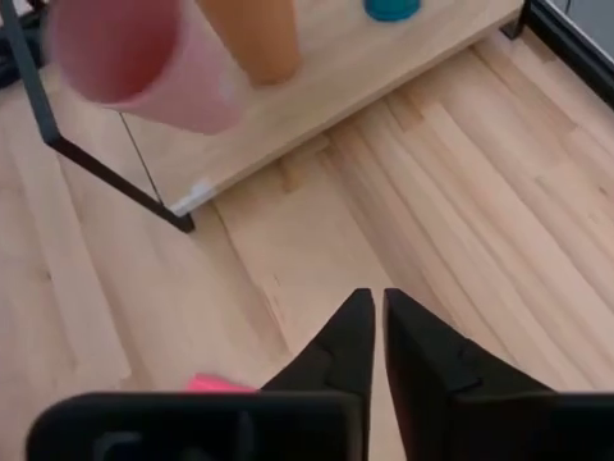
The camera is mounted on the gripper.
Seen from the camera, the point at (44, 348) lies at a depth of 42.8 cm.
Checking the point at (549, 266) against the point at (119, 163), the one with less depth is the point at (549, 266).
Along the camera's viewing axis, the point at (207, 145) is 41.2 cm out.
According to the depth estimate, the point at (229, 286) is 40.8 cm from the camera.
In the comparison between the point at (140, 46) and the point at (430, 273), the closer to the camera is the point at (140, 46).
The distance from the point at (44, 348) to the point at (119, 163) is 20.6 cm.
